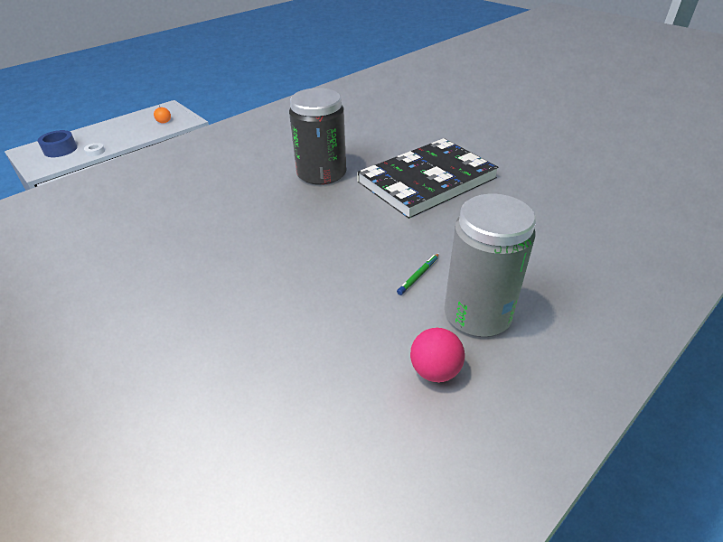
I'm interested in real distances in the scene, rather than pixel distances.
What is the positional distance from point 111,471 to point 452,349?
13.51 inches

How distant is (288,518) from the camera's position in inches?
16.69

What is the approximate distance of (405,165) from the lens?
82.9 centimetres

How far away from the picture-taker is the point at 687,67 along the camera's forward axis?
1.20 metres

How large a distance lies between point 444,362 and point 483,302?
0.09m

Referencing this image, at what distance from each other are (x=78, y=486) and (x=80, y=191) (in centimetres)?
54.6

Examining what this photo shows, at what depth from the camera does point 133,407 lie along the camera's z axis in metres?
0.51

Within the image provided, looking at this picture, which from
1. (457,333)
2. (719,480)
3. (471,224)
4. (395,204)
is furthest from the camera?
(719,480)

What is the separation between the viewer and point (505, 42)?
1373 mm

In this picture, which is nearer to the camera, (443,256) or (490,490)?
(490,490)

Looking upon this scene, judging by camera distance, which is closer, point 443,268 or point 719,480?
point 443,268

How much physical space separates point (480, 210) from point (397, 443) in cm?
24.7

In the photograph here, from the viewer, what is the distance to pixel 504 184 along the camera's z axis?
818 millimetres

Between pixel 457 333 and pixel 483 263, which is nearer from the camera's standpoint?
pixel 483 263

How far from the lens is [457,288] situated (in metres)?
0.54

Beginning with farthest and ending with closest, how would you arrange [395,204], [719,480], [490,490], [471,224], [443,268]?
[719,480], [395,204], [443,268], [471,224], [490,490]

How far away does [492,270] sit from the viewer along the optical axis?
498 millimetres

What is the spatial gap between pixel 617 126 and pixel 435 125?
0.36 metres

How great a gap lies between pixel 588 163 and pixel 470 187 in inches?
9.22

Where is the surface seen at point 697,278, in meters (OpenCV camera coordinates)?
(0.436, 0.010, 0.640)

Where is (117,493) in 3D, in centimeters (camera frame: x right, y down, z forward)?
(-21.9, 20.0, 44.2)

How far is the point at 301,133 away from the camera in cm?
76.7

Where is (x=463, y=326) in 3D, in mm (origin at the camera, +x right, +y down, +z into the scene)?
(117, 64, 566)
